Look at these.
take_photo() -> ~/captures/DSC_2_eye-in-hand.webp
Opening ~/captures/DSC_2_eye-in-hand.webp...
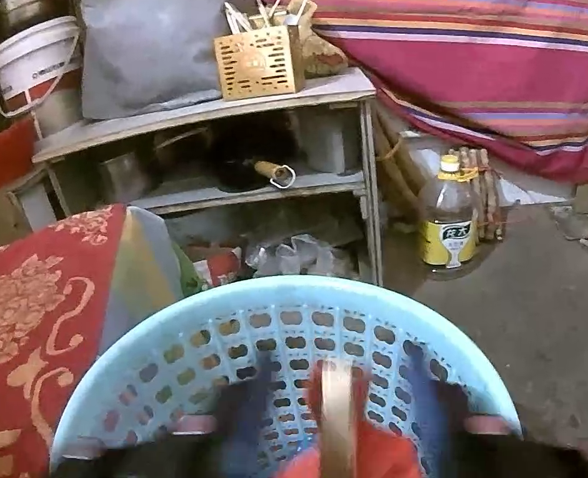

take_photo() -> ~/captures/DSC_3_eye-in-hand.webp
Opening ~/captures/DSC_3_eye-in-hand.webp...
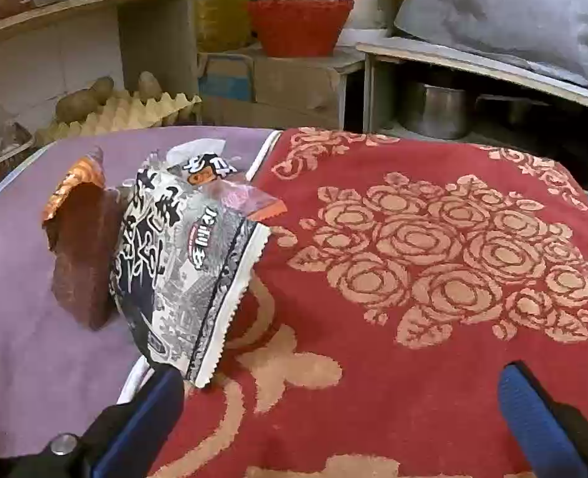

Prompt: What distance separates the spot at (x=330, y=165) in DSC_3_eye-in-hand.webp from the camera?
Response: 14.1 inches

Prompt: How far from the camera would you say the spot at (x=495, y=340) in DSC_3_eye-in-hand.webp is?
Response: 7.4 inches

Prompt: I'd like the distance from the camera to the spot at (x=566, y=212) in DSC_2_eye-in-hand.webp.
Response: 46.1 inches

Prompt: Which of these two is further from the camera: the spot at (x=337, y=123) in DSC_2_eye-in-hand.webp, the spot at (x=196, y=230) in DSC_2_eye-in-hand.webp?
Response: The spot at (x=196, y=230) in DSC_2_eye-in-hand.webp

